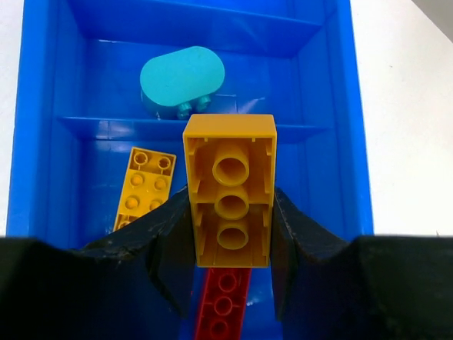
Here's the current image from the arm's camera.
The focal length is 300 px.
What should the robot do to move the yellow brick at (229, 186) to where the red brick at (223, 306) is? Give the distances along the camera's left/right, up/down and forward/back. [inches] -> 0.4 inches to the left; 3.7 inches down; 4.0 inches forward
Judging by the photo, is the flat yellow plate at (144, 187) left of the gripper fingertips or right of them? -> left
To get the yellow brick at (229, 186) onto the blue tray at (38, 86), is the required image direction down or up? -> up
To reach the blue tray at (38, 86), does the yellow brick at (229, 186) need to go left or right, judging by the image? -> left
